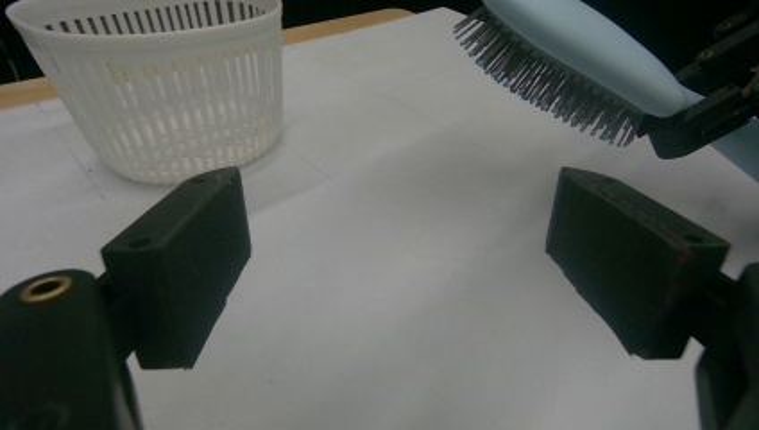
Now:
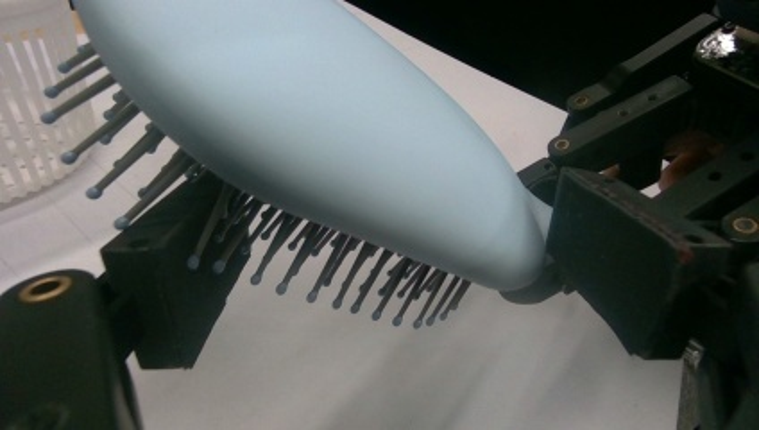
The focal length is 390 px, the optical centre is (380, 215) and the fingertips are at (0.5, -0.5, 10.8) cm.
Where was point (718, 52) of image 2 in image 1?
out of view
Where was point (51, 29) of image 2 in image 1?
[263, 46]
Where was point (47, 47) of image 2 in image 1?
[258, 59]
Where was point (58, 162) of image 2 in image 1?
[260, 142]
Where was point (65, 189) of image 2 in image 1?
[267, 160]
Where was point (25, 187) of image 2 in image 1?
[241, 159]
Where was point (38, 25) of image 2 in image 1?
[254, 43]
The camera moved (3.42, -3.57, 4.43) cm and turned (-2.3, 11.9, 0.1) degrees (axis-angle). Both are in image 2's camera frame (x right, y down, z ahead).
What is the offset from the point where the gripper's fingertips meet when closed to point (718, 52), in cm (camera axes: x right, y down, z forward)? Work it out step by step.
In image 1: out of view, so can't triangulate
Estimated depth ~ 12.6 cm
Right of the camera = (x - centre x) * depth / focal length = (718 - 380) * 12.6 / 390 = 10.9 cm
Down from the camera = (y - centre y) * depth / focal length = (52 - 215) * 12.6 / 390 = -5.3 cm
From the fingertips = (right, down, depth) - fingertips = (10.9, -5.3, 12.6) - (0.5, -0.5, 10.8) = (10.4, -4.8, 1.8) cm
Between the fingers? no
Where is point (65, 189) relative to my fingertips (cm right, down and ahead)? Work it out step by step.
In image 1: (267, 160)
Lens distortion: small
With the camera's turn undone = (267, 160) rotated by (2.3, -11.9, -0.1) degrees = (171, 139)
Disparity in x = 171 - 65 = 106 px
Pixels from centre = 171 - 380 = -209 px
Depth = (focal length * move right - pixels from centre * move ahead) / disparity = (390 * 3.42 - (-209) * 4.43) / 106 = (1333.8 - (-925.87)) / 106 = 2259.67 / 106 = 21.3 cm
Right of the camera ~ -17.4 cm
Down from the camera ~ -1.5 cm
From the fingertips = (right, down, depth) - fingertips = (-17.4, -1.5, 21.3) - (0.5, -0.5, 10.8) = (-17.9, -1.0, 10.5) cm
Between the fingers? no
